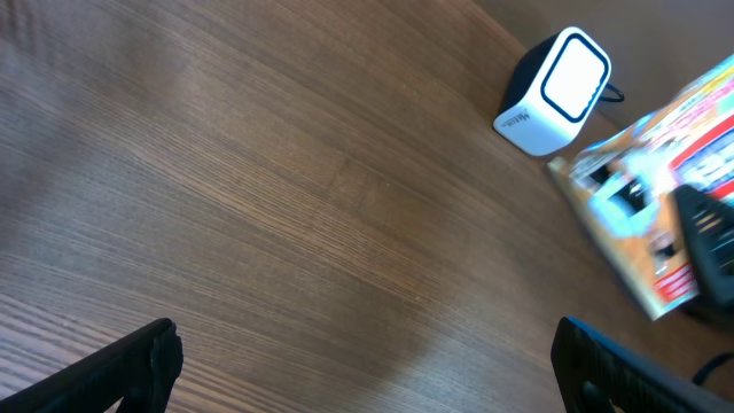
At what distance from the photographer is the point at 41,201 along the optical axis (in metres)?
0.269

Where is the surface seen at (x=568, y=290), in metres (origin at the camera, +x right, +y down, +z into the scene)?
(0.260, 0.108, 0.480)

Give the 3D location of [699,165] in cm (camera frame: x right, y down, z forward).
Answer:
(22.9, -2.9, 25.4)

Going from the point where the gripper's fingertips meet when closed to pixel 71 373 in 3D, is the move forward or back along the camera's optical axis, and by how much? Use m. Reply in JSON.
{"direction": "back", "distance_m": 0.029}

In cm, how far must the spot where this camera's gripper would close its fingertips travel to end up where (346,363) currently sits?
27.6

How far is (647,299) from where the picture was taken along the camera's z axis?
0.278 metres

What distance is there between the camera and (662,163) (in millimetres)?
263

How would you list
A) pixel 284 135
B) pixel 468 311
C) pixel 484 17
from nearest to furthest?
pixel 284 135 < pixel 468 311 < pixel 484 17

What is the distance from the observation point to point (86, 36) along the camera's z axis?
29.5 centimetres

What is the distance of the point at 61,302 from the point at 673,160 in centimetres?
45.0

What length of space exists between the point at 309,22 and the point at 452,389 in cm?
40.9

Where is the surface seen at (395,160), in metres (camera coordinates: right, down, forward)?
(0.029, -0.051, 0.397)

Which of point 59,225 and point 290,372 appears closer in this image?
point 59,225

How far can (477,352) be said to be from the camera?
0.409 metres

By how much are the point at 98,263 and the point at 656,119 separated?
0.426 m

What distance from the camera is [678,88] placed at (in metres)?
0.486

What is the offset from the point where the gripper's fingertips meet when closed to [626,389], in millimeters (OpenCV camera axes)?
(49, 0, -26)

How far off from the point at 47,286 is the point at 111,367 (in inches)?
10.46

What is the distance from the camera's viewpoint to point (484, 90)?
0.464 metres

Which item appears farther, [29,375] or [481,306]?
[481,306]

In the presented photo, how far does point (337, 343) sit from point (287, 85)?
0.250m

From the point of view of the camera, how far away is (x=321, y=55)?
1.241ft

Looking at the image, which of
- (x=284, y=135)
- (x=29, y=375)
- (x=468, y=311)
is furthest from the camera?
(x=468, y=311)

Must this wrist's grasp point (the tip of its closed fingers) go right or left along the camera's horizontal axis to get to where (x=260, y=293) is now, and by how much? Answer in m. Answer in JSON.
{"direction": "left", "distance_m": 0.092}

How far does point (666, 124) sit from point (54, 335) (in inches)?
18.20

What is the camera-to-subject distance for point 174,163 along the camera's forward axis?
1.014ft

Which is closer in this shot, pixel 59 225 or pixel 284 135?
pixel 59 225
